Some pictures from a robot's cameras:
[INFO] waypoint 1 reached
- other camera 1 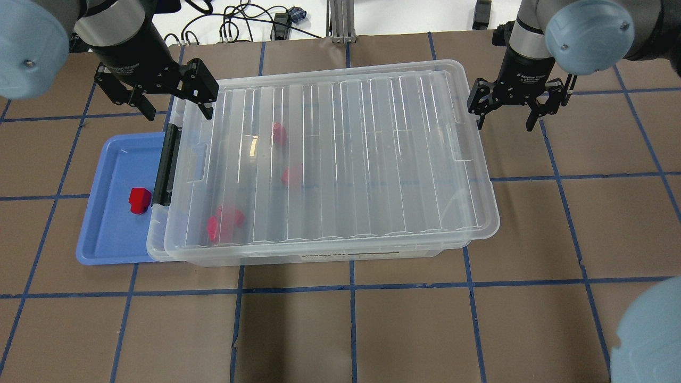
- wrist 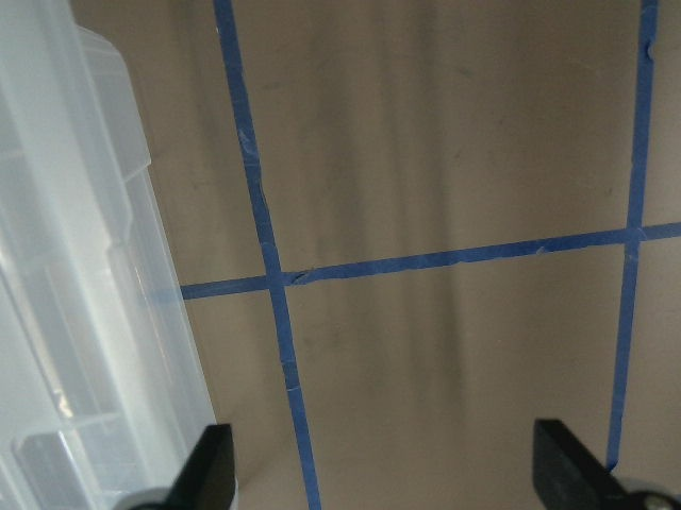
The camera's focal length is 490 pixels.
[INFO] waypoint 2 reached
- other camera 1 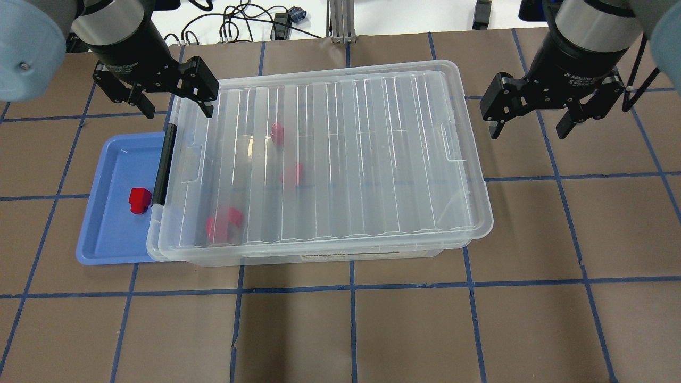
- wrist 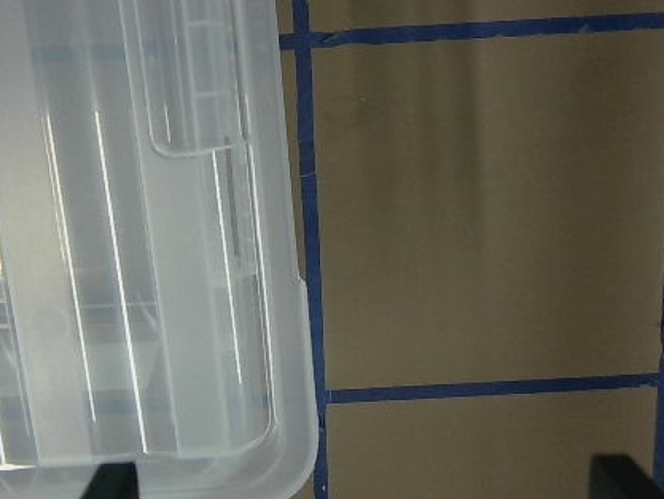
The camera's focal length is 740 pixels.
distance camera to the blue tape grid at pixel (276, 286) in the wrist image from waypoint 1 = 0.327 meters.
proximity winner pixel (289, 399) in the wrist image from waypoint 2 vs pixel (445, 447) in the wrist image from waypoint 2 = Pixel (289, 399) in the wrist image from waypoint 2.
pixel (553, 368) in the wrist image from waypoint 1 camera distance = 0.360 meters.
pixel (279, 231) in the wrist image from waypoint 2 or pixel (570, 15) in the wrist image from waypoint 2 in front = Pixel (279, 231) in the wrist image from waypoint 2.
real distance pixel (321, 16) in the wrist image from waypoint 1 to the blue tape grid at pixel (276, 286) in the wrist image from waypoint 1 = 0.165 meters.
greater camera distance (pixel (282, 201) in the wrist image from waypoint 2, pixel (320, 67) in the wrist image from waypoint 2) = Pixel (320, 67) in the wrist image from waypoint 2.
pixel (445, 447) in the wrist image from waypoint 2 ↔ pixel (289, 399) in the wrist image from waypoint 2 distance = 0.242 meters.
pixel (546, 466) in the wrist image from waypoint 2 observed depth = 0.539 meters.
